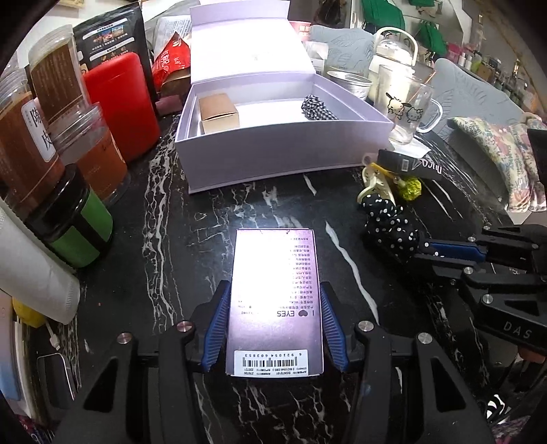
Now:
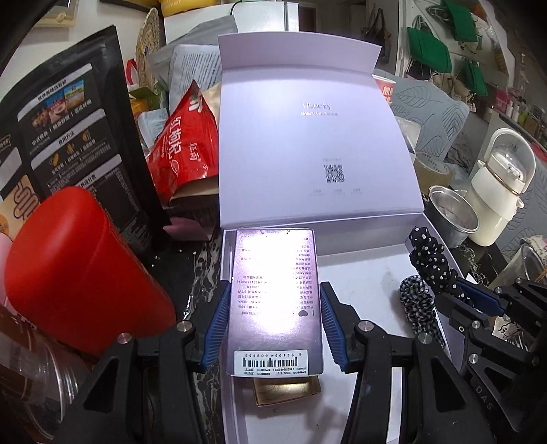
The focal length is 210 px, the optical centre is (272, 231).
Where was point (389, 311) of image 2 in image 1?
[295, 115]
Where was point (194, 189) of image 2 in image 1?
[176, 76]
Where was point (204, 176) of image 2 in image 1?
[183, 68]
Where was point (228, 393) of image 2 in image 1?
[186, 116]
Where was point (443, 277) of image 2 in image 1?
moved
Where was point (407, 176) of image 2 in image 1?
[302, 58]
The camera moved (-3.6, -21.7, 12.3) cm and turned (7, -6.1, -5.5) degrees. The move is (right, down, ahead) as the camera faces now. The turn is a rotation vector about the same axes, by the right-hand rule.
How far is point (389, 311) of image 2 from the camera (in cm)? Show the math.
Same point in image 1: (295, 115)
Lens distortion: too large to triangulate
Estimated depth ≈ 17.7 cm
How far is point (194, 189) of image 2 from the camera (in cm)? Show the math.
Same point in image 1: (176, 76)
Lens distortion: too large to triangulate
Estimated depth ≈ 20.1 cm
